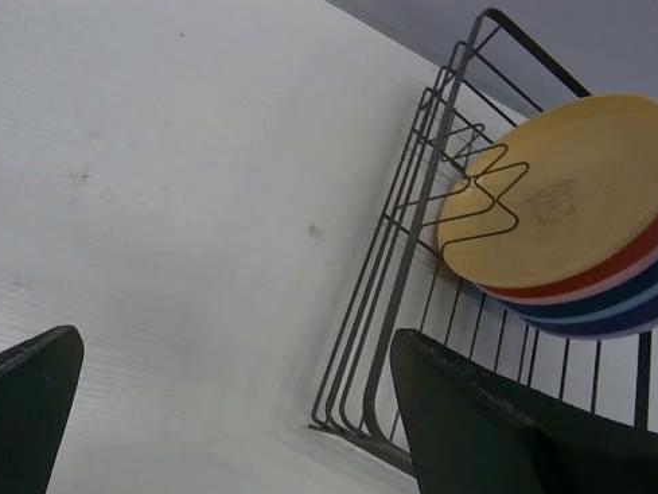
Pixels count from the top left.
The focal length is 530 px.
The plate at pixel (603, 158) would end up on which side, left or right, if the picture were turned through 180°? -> Left
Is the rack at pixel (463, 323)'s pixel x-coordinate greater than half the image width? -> Yes
